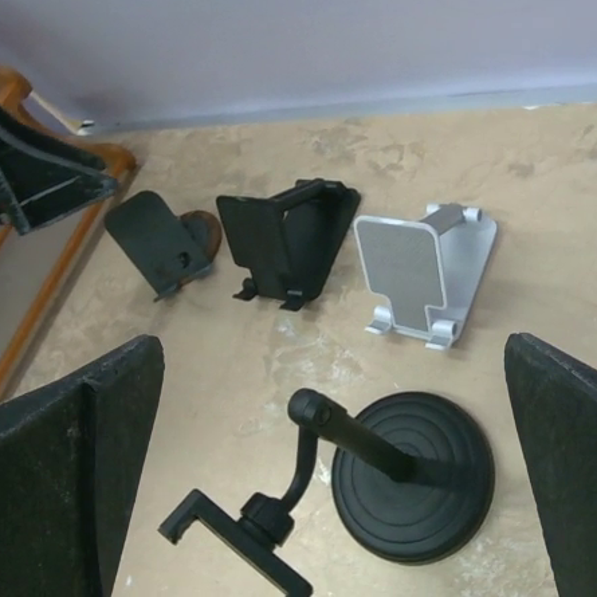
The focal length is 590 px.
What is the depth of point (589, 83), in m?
0.49
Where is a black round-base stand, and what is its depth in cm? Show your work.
Pixel: (413, 519)
Opposite edges: (373, 553), (454, 404)
Size in pixels = sqrt((454 - 373)**2 + (553 - 404)**2) = 170 px
True size ~ 10.8 cm
Depth = focal length * true size / size in pixels = 590 * 10.8 / 170 = 37.5 cm
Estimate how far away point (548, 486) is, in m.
0.12
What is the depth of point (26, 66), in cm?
77.9
